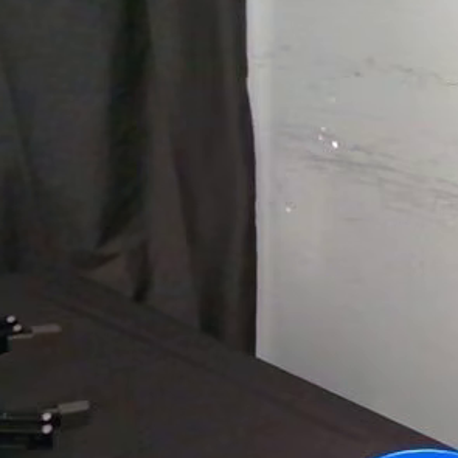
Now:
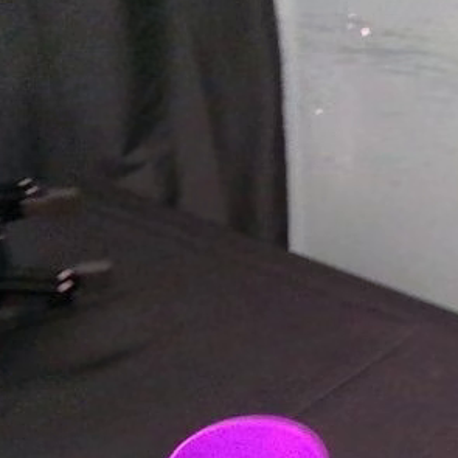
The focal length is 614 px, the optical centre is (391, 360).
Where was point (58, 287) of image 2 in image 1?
[41, 429]
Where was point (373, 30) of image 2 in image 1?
[342, 144]
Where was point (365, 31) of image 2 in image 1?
[335, 144]
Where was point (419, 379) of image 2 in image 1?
out of view
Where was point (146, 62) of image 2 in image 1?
[125, 164]
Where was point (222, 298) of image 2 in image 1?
[191, 412]
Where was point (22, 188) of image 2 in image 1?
[8, 325]
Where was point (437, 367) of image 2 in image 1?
out of view
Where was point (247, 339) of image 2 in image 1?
out of view
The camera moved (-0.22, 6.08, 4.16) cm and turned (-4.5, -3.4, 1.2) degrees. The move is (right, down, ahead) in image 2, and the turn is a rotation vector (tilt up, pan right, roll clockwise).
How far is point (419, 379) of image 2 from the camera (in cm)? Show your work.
Match in image 1: out of view, so can't triangulate
Estimated depth ≈ 44.3 cm
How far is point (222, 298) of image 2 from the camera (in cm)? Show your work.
Match in image 1: (191, 412)
Lens distortion: small
Corrected for the turn = (191, 412) rotated by (4.5, 3.4, -1.2) degrees = (232, 367)
Parallax in y = 367 - 298 = 69 px
Pixels from centre = 367 - 360 = 7 px
Depth = (focal length · move down - pixels from centre · move ahead) / parallax = (614 · 6.08 - 7 · 4.16) / 69 = (3733.12 - 29.12) / 69 = 3704 / 69 = 53.7 cm
